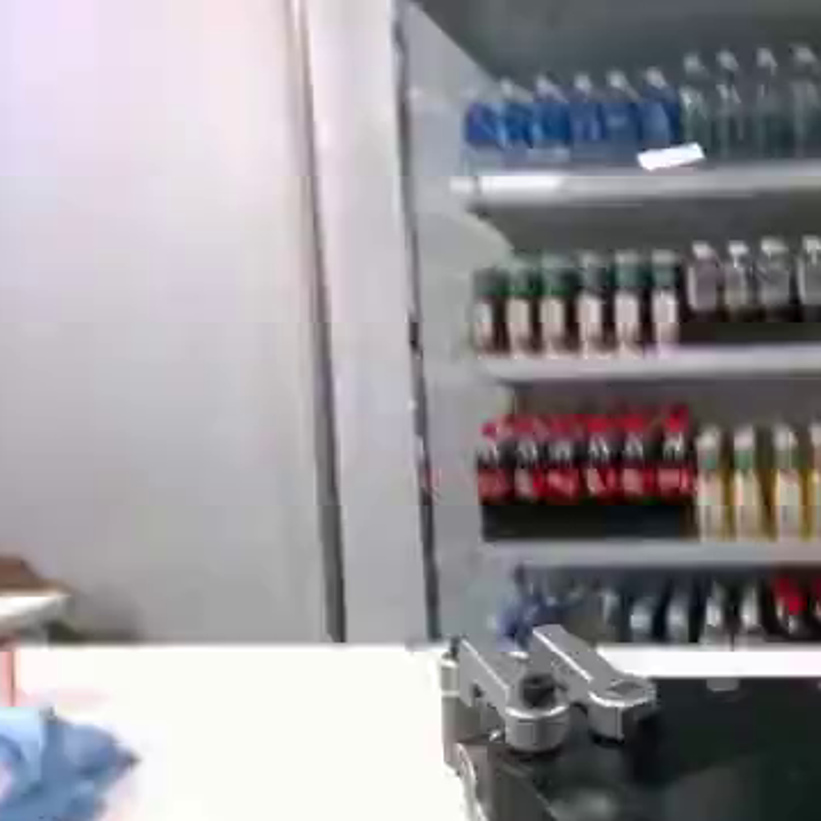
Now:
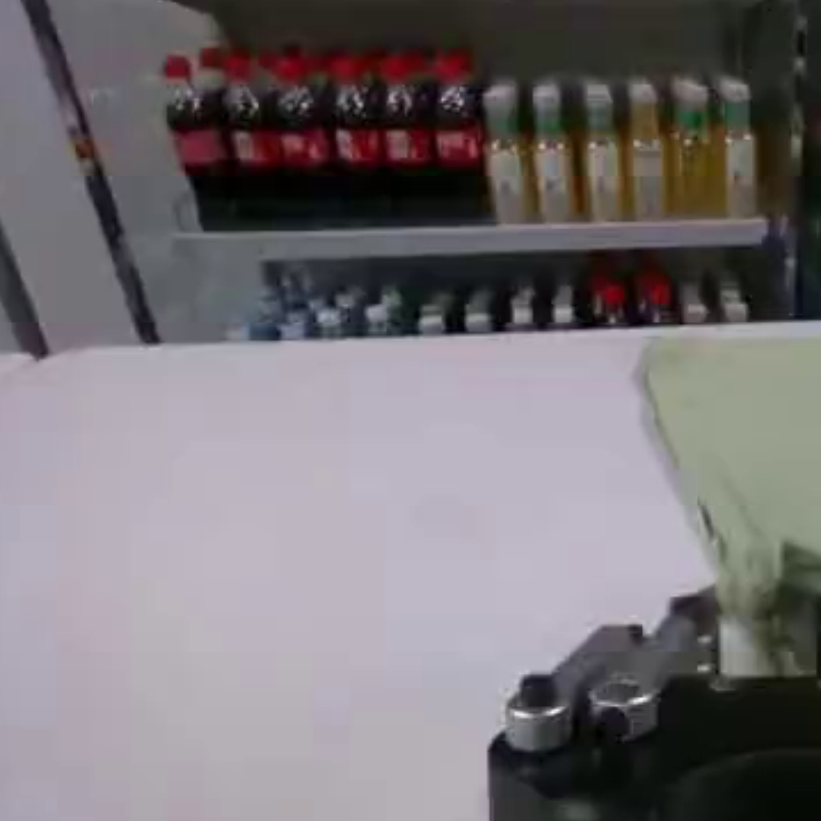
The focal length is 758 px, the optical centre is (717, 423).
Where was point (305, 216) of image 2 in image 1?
[556, 532]
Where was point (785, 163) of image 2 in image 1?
out of view
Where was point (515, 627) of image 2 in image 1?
out of view
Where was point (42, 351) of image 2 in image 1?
[341, 626]
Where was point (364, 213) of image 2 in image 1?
[599, 531]
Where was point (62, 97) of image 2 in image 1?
[420, 454]
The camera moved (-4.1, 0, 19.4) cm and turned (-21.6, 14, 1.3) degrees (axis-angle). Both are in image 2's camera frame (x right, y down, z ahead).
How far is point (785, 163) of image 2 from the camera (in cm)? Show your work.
Same point in image 1: out of view, so can't triangulate
Estimated depth ≈ 113.9 cm
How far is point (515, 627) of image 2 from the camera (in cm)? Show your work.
Same point in image 1: out of view, so can't triangulate
Estimated depth ≈ 26.3 cm
